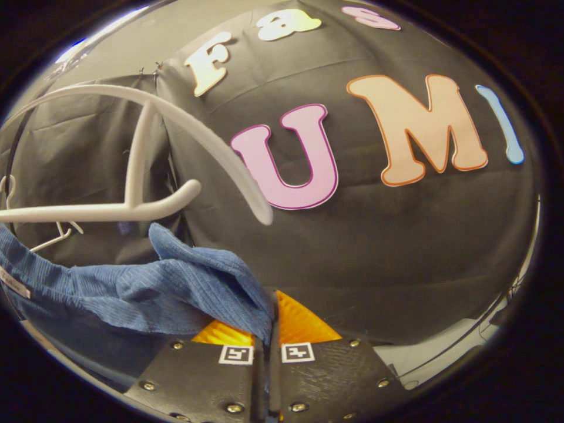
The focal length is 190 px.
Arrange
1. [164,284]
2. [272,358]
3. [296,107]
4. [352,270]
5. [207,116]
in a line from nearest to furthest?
[272,358] < [164,284] < [296,107] < [352,270] < [207,116]

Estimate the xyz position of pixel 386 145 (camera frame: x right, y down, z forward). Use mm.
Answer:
(243, -169, 359)

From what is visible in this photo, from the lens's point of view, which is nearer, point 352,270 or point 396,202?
point 396,202

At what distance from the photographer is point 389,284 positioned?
453mm

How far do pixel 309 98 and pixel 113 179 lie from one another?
2.430ft

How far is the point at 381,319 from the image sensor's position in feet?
1.58

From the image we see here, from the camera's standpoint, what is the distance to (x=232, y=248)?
0.65 metres

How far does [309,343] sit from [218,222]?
0.64m

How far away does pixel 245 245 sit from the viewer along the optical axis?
62.3cm

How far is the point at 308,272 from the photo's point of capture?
551 mm

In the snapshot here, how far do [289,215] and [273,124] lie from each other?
0.30 metres

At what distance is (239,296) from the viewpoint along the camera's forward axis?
9.5 cm

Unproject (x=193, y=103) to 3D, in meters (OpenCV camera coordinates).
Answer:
(-0.340, -0.498, 0.577)

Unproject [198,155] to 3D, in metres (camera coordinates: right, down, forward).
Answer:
(-0.315, -0.247, 0.638)

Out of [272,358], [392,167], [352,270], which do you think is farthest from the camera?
[352,270]

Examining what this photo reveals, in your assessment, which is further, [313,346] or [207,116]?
[207,116]

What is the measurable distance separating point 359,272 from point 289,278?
22.6 cm

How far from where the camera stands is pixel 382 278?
459mm

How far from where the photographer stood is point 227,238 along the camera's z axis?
0.65m

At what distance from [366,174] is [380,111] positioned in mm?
178

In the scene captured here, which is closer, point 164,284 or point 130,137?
point 164,284

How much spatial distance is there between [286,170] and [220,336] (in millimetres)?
485

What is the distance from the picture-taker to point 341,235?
488 mm
